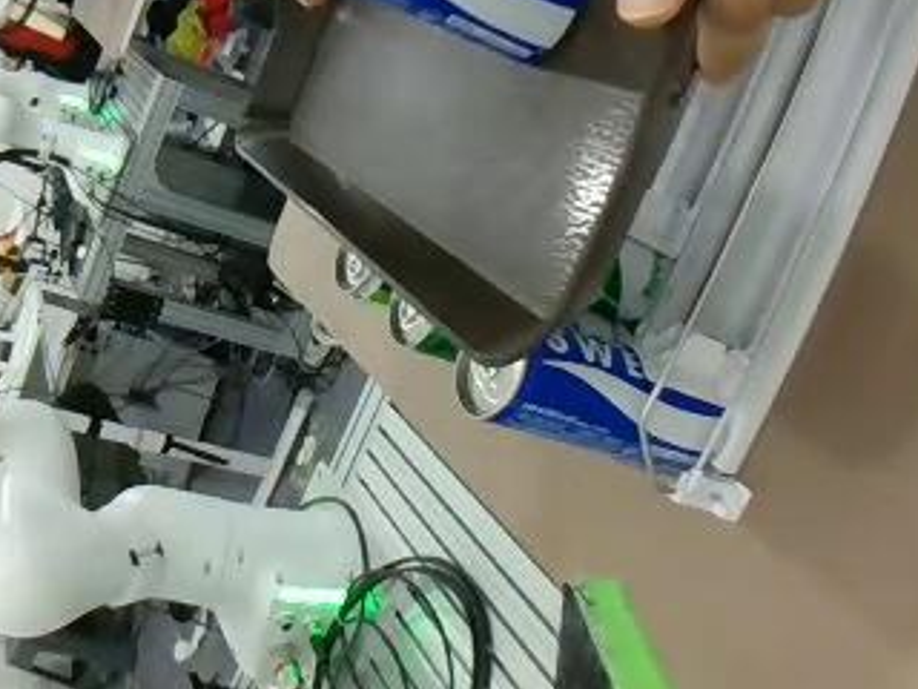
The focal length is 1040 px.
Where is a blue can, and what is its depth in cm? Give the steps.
Location: (583, 391)
Edges: (574, 444), (604, 339)
Size in pixels = √((604 - 574)² + (444 - 339)²) = 109 px
True size ≈ 4.9 cm
Distance from the camera = focal length × true size / size in pixels = 1040 × 4.9 / 109 = 46.8 cm
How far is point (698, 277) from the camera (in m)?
0.533
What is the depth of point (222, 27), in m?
4.500
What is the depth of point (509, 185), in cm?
41.1
